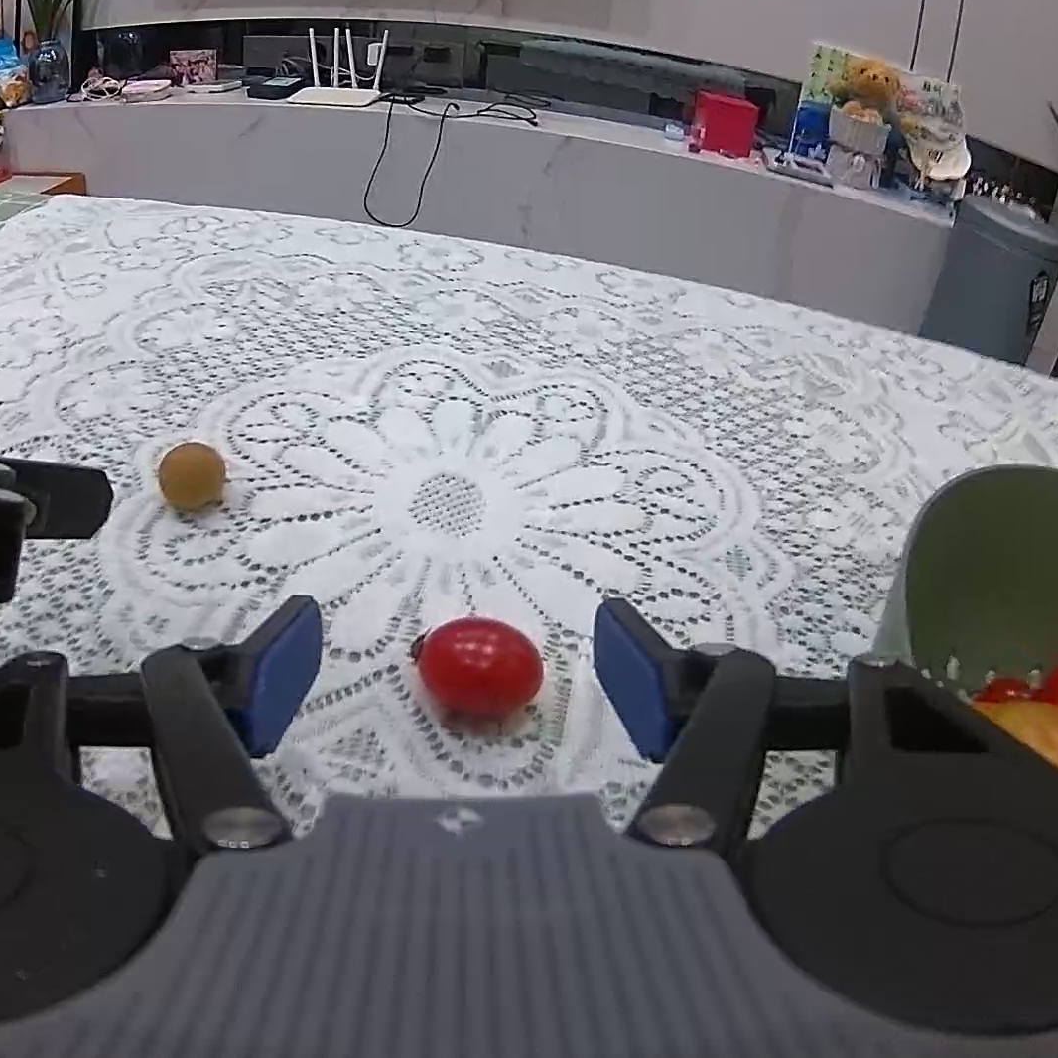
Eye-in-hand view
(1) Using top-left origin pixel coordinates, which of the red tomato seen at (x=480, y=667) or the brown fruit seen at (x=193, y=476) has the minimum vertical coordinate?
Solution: the brown fruit
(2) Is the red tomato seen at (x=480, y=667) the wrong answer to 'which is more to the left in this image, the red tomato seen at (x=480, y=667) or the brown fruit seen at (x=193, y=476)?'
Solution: yes
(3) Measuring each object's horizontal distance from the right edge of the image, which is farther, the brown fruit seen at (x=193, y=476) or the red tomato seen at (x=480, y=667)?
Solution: the brown fruit
